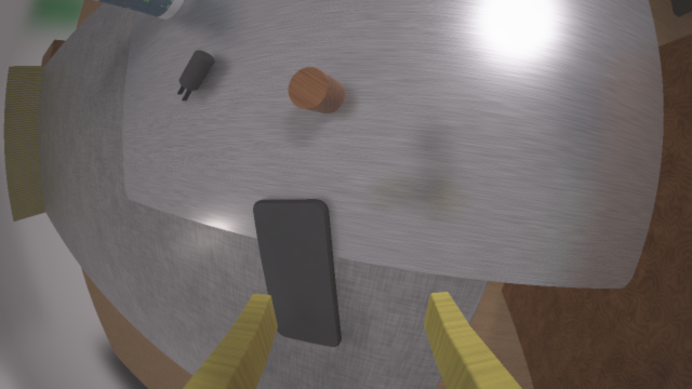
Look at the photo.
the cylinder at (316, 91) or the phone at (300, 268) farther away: phone
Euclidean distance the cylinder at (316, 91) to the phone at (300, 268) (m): 0.151
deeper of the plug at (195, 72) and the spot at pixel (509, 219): plug at (195, 72)
